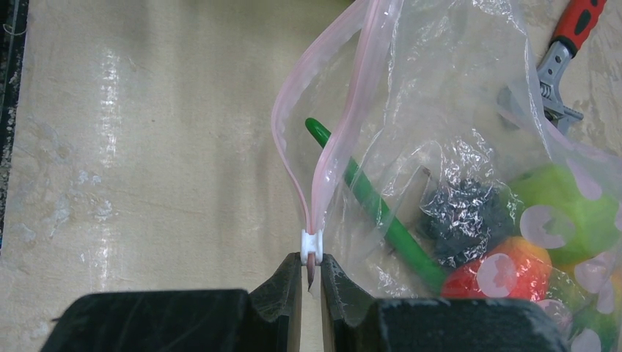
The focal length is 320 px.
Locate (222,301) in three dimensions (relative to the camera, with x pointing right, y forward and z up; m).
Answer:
(-0.011, 0.036, -0.014)

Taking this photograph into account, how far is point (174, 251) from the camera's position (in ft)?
0.698

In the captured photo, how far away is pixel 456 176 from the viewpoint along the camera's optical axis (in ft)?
0.831

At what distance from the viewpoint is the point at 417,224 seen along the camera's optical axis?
246 mm

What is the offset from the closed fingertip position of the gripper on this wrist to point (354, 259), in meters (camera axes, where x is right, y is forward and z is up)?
(0.031, 0.096, -0.024)

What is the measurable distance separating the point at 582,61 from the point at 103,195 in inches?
19.13

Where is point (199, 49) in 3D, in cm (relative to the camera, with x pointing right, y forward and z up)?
(-8.8, 23.9, 9.9)

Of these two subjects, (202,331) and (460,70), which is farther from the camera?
(460,70)

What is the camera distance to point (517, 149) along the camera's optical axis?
0.870 ft

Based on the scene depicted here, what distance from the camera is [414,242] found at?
0.242m

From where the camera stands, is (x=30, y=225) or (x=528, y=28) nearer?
(x=30, y=225)

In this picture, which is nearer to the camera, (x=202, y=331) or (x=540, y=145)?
(x=202, y=331)

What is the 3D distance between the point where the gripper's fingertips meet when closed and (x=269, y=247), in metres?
0.091

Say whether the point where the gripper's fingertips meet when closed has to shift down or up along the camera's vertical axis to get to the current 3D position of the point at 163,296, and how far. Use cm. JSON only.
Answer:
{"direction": "up", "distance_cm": 2.4}

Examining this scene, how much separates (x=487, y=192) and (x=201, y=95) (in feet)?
0.746

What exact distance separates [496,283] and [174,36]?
27.3cm

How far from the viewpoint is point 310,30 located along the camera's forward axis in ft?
0.876

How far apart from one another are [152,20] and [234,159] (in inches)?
4.70

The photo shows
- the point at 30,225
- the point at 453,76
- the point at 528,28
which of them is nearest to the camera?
the point at 30,225

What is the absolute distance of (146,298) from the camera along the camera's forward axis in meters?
0.034

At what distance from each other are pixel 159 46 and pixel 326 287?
220 mm

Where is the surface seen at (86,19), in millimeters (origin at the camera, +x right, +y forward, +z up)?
(-161, 221, 113)

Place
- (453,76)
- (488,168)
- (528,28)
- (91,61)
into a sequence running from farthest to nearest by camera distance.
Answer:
(528,28) > (453,76) > (488,168) > (91,61)

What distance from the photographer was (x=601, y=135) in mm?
344

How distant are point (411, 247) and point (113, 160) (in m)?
0.220

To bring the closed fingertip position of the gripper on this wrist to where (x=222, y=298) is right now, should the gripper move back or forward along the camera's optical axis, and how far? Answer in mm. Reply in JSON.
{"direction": "back", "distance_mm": 110}

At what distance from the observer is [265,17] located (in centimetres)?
25.8
